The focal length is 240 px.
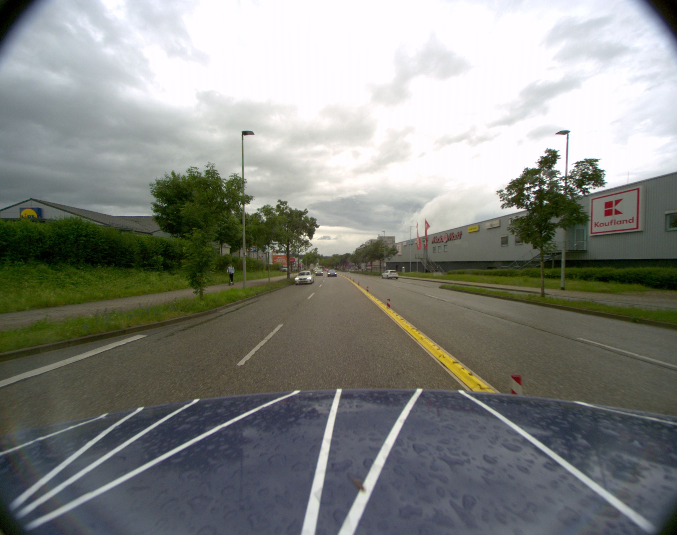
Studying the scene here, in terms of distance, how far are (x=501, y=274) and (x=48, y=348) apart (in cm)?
3291

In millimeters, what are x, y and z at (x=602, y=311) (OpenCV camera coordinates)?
(8873, 1383, 8017)

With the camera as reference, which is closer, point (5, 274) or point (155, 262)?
point (5, 274)

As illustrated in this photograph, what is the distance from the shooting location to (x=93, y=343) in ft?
18.0

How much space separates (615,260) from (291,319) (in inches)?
1292

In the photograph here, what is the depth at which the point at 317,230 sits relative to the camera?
30963mm

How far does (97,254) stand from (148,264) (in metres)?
3.83

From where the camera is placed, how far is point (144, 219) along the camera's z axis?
40.2 m

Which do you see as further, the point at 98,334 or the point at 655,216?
the point at 655,216

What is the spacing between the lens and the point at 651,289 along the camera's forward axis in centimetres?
1527

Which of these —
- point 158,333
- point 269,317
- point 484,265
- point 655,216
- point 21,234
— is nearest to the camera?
point 158,333

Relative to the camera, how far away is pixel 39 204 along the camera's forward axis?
2563 centimetres

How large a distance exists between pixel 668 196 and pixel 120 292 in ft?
132

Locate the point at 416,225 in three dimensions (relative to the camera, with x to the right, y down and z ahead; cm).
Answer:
(1413, -826, 4357)

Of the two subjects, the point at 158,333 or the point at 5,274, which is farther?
the point at 5,274

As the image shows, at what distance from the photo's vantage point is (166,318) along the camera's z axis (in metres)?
7.76

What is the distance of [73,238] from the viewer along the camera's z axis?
13.5 m

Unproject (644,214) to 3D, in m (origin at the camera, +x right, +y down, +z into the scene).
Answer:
(27.07, -4.96, 21.15)

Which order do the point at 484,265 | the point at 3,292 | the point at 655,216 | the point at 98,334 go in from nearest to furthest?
the point at 98,334, the point at 3,292, the point at 655,216, the point at 484,265

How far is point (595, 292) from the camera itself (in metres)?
14.5

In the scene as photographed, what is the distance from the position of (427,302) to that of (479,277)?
64.3 feet

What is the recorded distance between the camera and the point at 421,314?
8.42 m

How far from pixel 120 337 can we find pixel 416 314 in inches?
339
